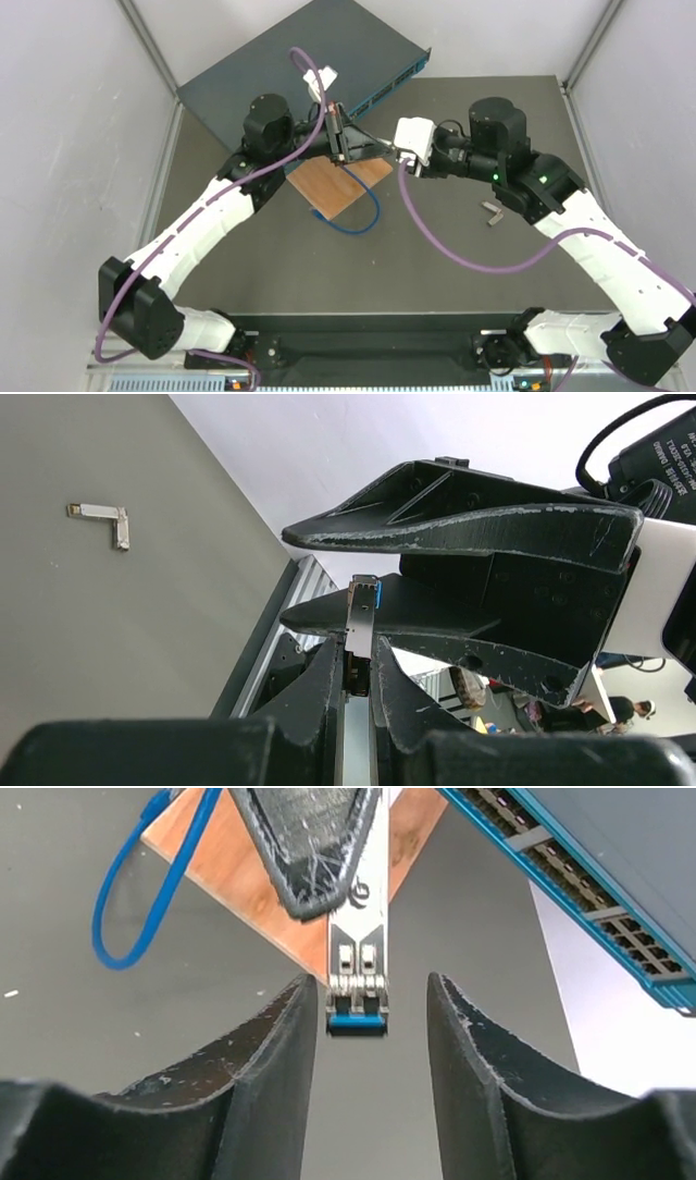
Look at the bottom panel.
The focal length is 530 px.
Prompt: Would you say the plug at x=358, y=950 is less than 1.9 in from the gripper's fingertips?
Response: yep

